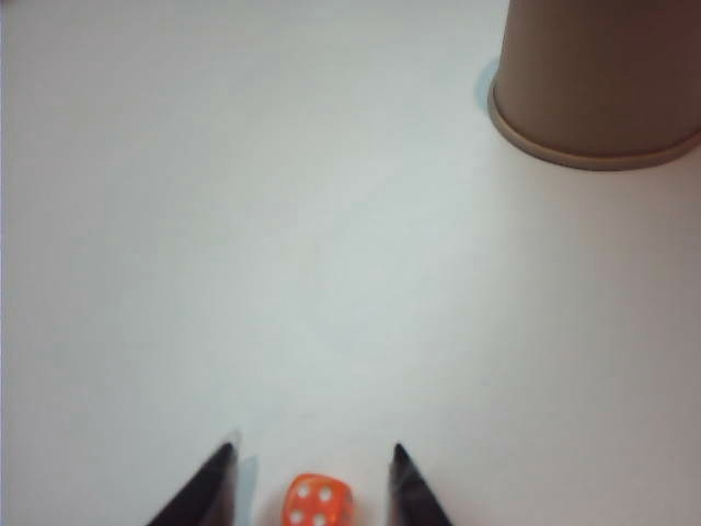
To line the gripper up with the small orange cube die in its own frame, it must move 0.7 cm down.
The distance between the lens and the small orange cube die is 9.6 cm.
